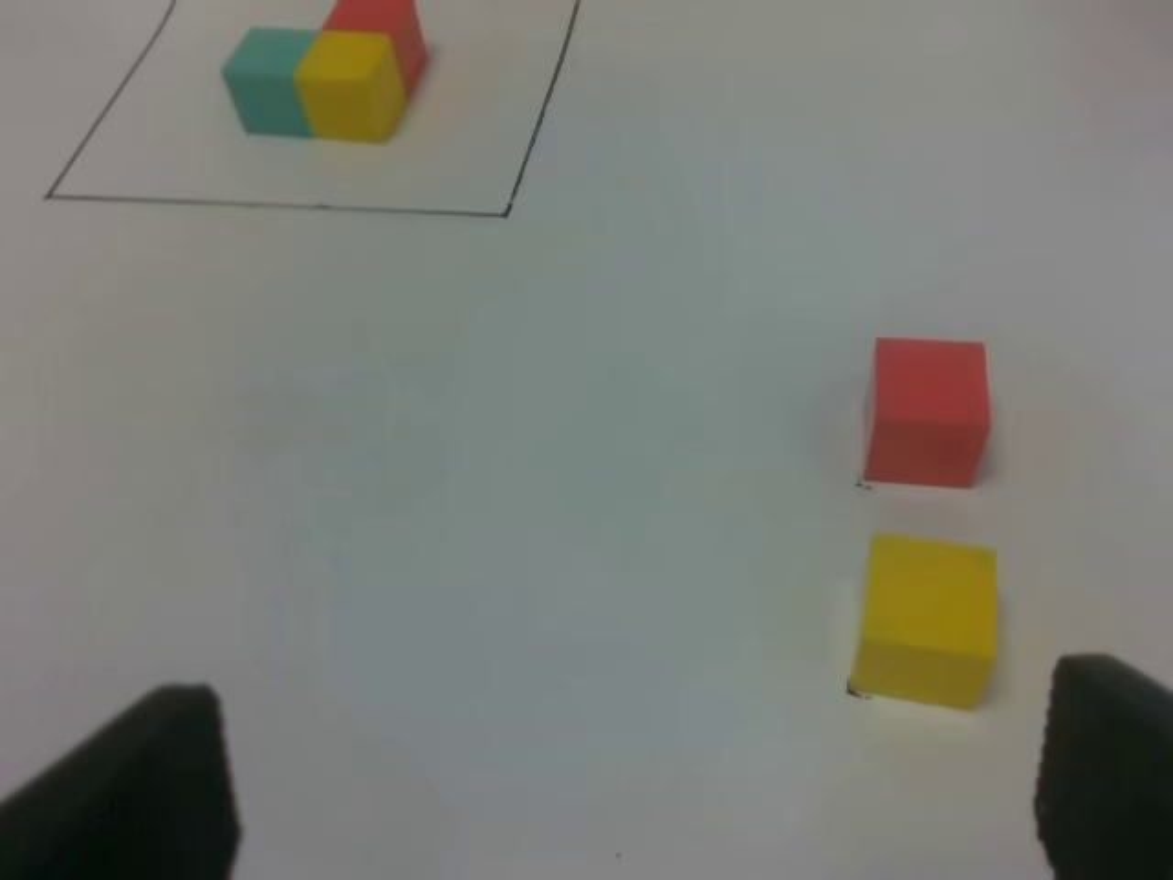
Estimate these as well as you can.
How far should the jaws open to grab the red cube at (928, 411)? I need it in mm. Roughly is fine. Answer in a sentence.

The breadth of the red cube at (928, 411) is about 42 millimetres.

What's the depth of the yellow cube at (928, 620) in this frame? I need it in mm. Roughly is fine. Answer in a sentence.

From the lens, the yellow cube at (928, 620) is about 354 millimetres away.

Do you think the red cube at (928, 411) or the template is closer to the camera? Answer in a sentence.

In this photo, of the red cube at (928, 411) and the template, the one closer to the camera is the red cube.

